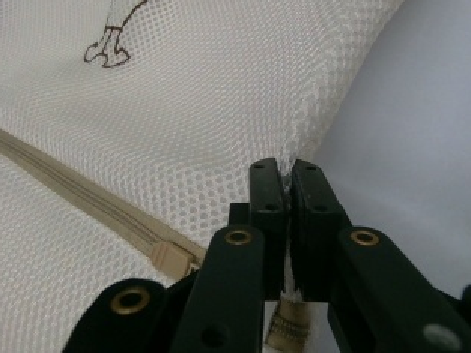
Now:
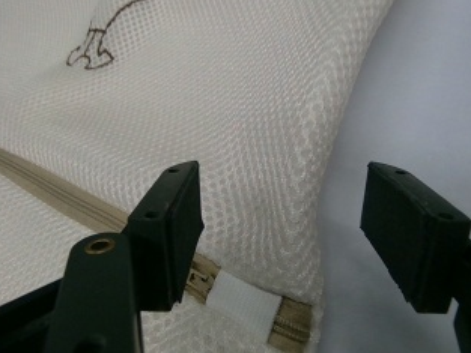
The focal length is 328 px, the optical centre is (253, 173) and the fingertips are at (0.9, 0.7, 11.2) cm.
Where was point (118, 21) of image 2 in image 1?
[134, 19]
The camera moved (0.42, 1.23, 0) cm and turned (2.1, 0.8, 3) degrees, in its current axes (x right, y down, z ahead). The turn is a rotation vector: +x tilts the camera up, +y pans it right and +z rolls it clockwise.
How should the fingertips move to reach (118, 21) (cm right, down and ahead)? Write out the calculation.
Match in image 1: (134, 19)
Lens distortion: small
Without the rotation = (134, 19) rotated by (-2.1, -0.8, -3) degrees = (123, 39)
Parallax in y = 39 - 21 = 18 px
Pixels from centre = 39 - 173 = -134 px
Depth = (focal length * move down - pixels from centre * move ahead) / parallax = (328 * 1.23 - (-134) * 0) / 18 = (403.44 - 0) / 18 = 403.44 / 18 = 22.4 cm
Right of the camera = (x - centre x) * depth / focal length = (118 - 253) * 22.4 / 328 = -9.2 cm
Down from the camera = (y - centre y) * depth / focal length = (21 - 173) * 22.4 / 328 = -10.4 cm
Offset = (right, down, depth) - fingertips = (-9.2, -10.4, 22.4) - (0.9, 0.7, 11.2) = (-10.1, -11.1, 11.2) cm
Is that point where the fingertips would close? no
